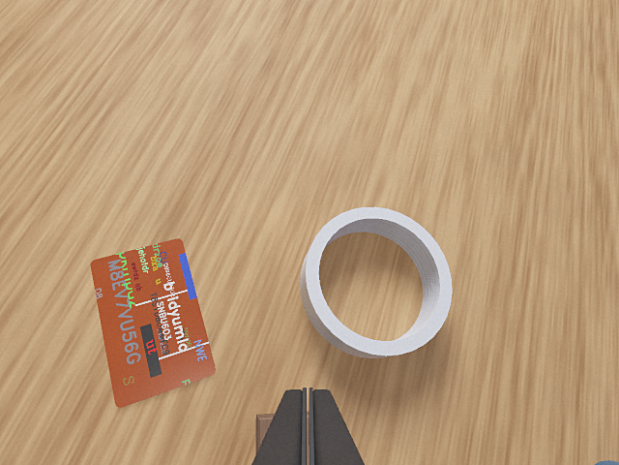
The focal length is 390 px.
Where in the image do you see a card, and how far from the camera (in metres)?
[151,322], 0.224 metres

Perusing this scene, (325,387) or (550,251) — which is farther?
(550,251)

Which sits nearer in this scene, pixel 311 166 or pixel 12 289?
pixel 12 289

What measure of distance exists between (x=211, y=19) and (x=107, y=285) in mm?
227

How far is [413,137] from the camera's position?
307mm

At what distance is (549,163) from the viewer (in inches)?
12.62

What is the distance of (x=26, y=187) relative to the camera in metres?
0.242

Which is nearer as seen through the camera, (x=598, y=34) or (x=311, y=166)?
(x=311, y=166)

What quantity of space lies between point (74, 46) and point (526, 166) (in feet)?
1.185

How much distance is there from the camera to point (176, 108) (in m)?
0.280

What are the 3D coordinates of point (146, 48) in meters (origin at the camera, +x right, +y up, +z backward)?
(-0.124, 0.140, -0.295)

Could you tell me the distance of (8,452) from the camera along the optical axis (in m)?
0.192

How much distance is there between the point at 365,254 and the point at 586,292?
6.57 inches

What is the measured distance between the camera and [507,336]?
0.848 ft

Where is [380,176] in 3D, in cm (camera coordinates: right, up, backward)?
(5.3, 4.1, -28.8)

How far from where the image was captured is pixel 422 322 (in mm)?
238

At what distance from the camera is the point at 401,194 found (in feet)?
0.937

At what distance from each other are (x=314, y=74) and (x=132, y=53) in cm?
13.9
